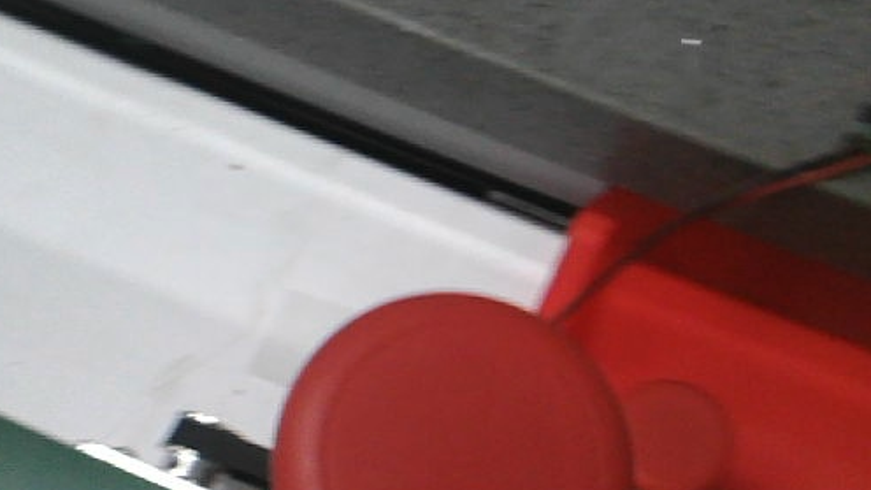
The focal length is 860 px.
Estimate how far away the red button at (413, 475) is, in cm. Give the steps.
True size ≈ 3.5 cm
Opposite edges: (275, 488), (627, 456)
Size in pixels = sqrt((627 - 275)^2 + (488 - 456)^2) = 353 px
Depth = focal length * true size / size in pixels = 860 * 3.5 / 353 = 8.5 cm
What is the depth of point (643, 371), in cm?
34.4
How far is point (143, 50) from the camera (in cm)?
39.0
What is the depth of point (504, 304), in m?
0.092
